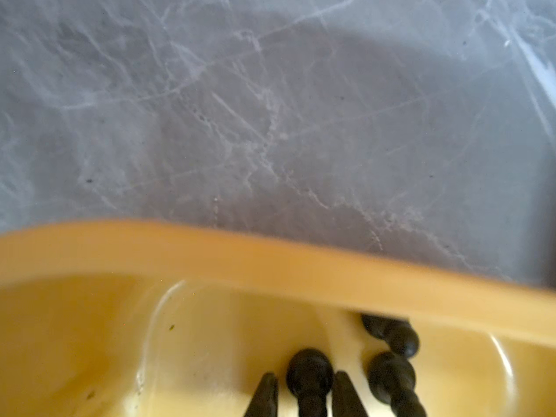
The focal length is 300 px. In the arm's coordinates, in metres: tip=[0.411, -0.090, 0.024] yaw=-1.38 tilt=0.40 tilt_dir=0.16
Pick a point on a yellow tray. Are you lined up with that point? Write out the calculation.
Yellow tray: at (259, 255)
Going straight down, the gripper lands at: (304, 392)
Offset right in the picture ≈ -0.006 m
Offset up in the picture ≈ 0.051 m
Picture right, in the arm's axes = (cos(yaw), sin(yaw)) = (cos(-1.38), sin(-1.38)) = (0.190, -0.982)
Picture up, in the arm's axes = (-sin(yaw), cos(yaw)) = (0.982, 0.190)
Move = offset right · picture right + offset up · picture up = -0.006 · (0.190, -0.982) + 0.051 · (0.982, 0.190) = (0.049, 0.016) m
New position = tip + move = (0.411, -0.090) + (0.049, 0.016) = (0.460, -0.074) m
Distance to move = √(0.049² + 0.016²) = 0.052 m
Lined up (within 0.02 m)? 0.052 ≥ 0.02, so no
